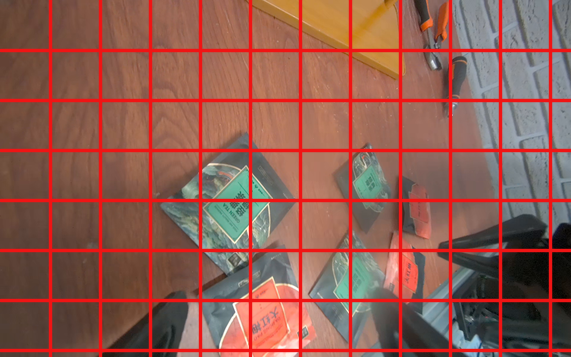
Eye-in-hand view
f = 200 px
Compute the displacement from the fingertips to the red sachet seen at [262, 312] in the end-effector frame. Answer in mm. It's 16 millimeters to the left, 84 millimeters down and 46 millimeters forward.
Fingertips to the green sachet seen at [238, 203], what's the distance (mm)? It measures 92 millimeters.
